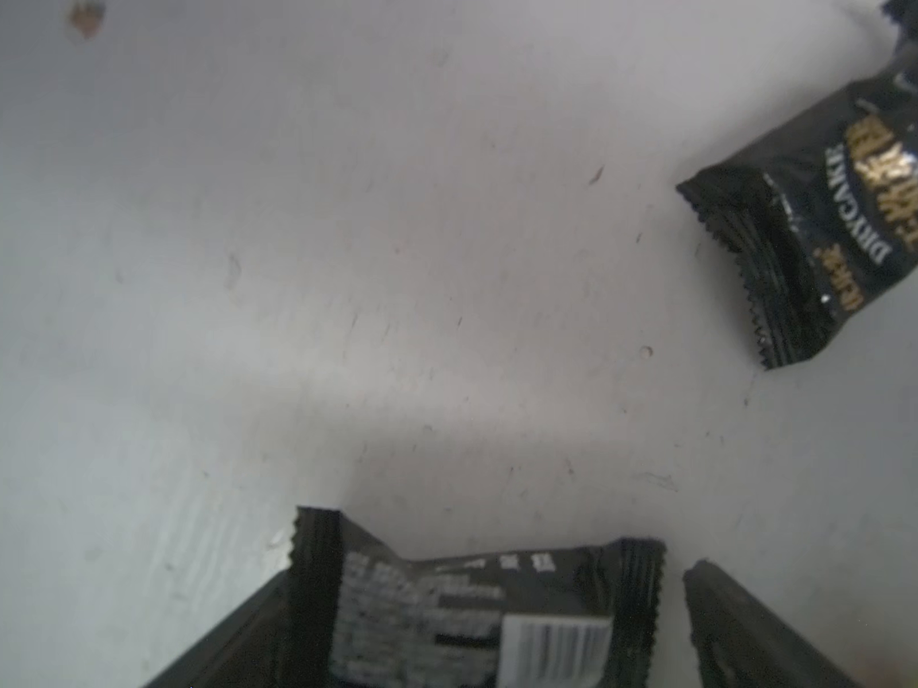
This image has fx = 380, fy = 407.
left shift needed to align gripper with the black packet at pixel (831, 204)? no
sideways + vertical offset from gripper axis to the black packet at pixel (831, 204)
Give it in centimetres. 8.2 centimetres to the right / 7.7 centimetres up
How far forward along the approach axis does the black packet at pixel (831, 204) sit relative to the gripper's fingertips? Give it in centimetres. 3.6 centimetres
